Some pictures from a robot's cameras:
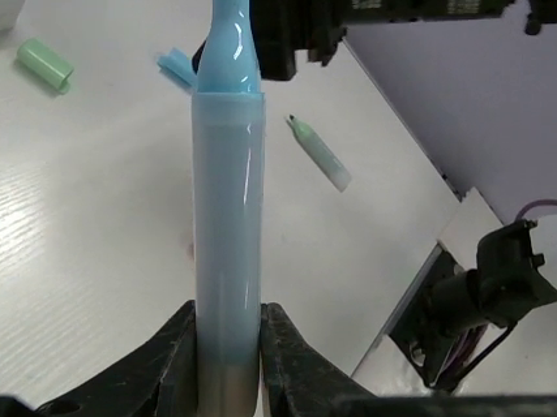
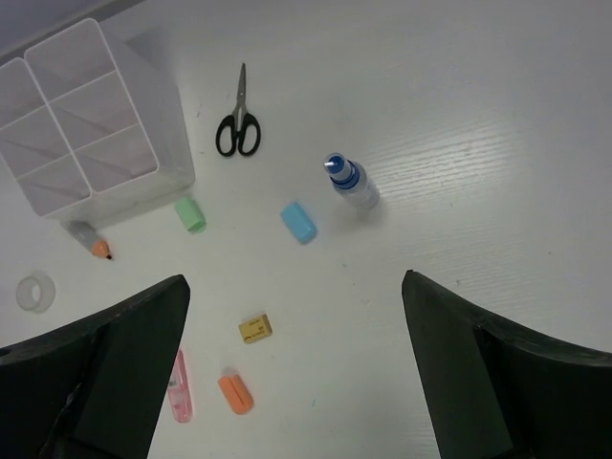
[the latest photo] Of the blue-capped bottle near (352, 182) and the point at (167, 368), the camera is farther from the blue-capped bottle near (352, 182).
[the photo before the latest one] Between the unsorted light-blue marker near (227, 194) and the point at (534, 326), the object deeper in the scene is the point at (534, 326).
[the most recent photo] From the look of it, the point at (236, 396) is 41.5 centimeters from the camera.
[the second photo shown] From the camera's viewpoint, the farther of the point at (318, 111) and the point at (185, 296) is the point at (318, 111).
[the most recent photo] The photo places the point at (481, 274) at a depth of 36.2 centimeters.
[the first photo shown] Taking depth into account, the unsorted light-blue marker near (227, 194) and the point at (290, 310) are 38.2 centimeters apart.
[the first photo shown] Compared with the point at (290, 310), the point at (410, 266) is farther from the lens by 15.9 centimeters.
